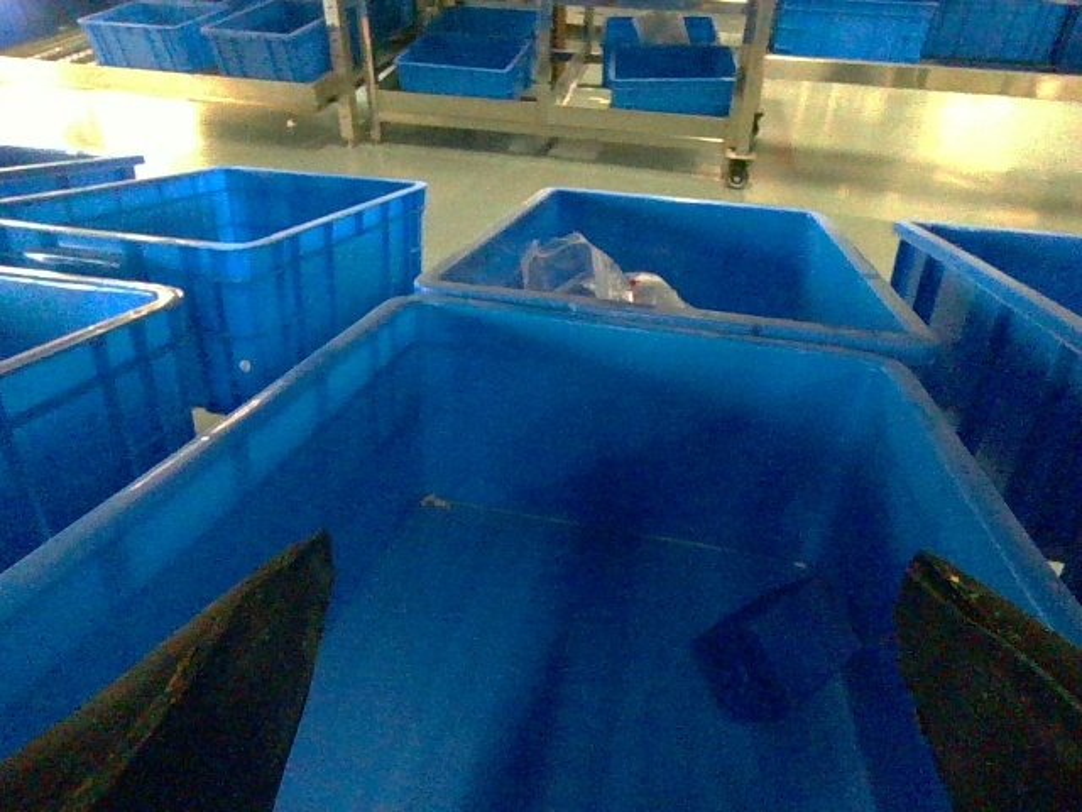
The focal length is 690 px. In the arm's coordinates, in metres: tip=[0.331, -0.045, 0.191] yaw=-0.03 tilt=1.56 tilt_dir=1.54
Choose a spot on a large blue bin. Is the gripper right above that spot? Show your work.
Large blue bin: pixel (95, 351)
Where the gripper would land: below the picture
Gap right in the picture ≈ -0.263 m
Gap up in the picture ≈ 0.276 m
Picture right, in the arm's axes = (cos(yaw), sin(yaw)) = (cos(-0.03), sin(-0.03)) = (1.000, -0.030)
Picture up, in the arm's axes = (-sin(yaw), cos(yaw)) = (0.030, 1.000)
Move = gap right × picture right + gap up × picture up = -0.263 × (1.000, -0.030) + 0.276 × (0.030, 1.000) = (-0.255, 0.284) m
New position = tip + move = (0.331, -0.045) + (-0.255, 0.284) = (0.076, 0.239) m
Distance to move = √((-0.255)² + 0.284²) = 0.382 m
Lined up (within 0.02 m)? 0.382 ≥ 0.02, so no
